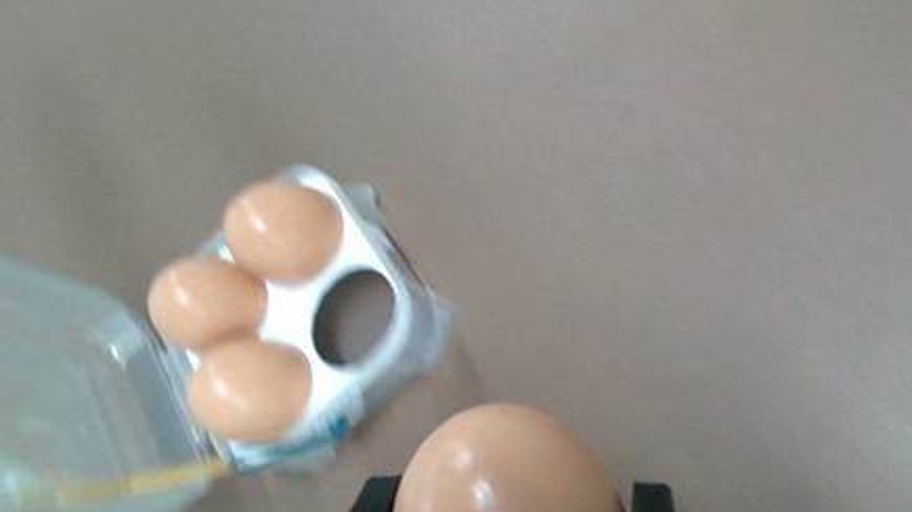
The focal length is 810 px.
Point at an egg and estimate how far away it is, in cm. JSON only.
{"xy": [284, 227], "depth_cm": 31.3}
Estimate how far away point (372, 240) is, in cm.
32.0
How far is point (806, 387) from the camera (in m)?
0.28
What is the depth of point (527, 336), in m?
0.32
